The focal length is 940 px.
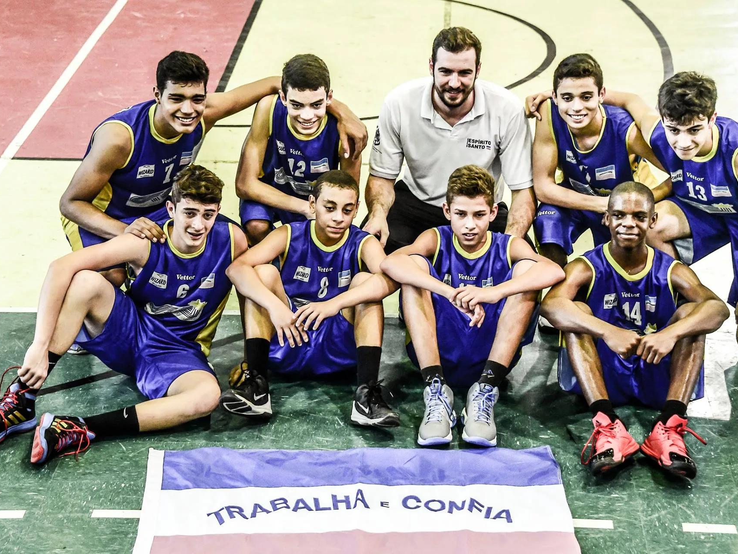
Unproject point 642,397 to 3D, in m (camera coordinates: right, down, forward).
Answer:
(1.22, 0.54, 4.16)

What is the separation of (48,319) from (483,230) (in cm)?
191

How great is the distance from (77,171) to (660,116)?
9.25 ft

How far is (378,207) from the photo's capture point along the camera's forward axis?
488 centimetres

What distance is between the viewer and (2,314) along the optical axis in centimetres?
490

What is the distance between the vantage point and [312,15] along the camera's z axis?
926cm

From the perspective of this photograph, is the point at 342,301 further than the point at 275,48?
No

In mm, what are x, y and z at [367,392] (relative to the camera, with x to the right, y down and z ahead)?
(-8, 496, 4056)

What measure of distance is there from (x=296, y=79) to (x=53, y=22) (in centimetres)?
536

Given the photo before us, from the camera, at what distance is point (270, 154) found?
4958 millimetres

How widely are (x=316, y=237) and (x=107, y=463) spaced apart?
1359mm

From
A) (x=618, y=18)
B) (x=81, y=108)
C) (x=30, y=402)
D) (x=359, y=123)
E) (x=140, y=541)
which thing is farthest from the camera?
(x=618, y=18)

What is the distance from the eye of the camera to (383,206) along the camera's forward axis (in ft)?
16.2

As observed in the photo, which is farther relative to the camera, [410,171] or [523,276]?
[410,171]

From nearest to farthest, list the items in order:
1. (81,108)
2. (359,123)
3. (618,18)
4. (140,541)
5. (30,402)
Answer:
(140,541)
(30,402)
(359,123)
(81,108)
(618,18)

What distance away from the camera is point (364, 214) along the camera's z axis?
5.96 m

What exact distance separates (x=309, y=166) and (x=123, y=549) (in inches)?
89.8

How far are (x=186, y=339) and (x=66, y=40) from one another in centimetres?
530

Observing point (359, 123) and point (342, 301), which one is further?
point (359, 123)

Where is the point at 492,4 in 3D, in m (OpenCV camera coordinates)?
(1.26, -2.78, 9.56)

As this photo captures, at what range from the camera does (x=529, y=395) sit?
14.2 feet

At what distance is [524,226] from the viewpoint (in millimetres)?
4691

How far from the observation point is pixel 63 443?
3800 millimetres
